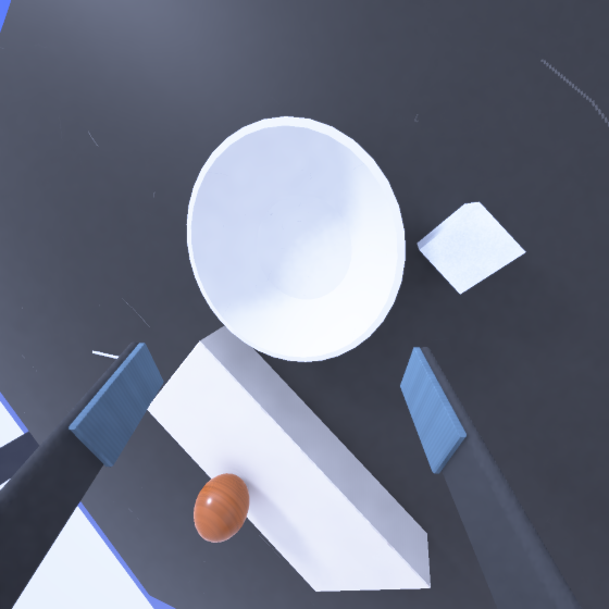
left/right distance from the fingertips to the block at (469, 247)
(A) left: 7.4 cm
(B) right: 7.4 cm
(B) right: 7.4 cm
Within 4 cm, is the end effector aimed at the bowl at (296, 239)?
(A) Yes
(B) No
(A) Yes
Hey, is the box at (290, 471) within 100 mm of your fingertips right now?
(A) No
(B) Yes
(A) No
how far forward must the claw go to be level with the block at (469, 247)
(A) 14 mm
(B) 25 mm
(B) 25 mm
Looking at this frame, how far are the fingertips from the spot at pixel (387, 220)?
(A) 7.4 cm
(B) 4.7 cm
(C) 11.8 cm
(A) 7.4 cm
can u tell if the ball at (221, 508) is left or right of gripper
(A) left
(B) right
(A) left
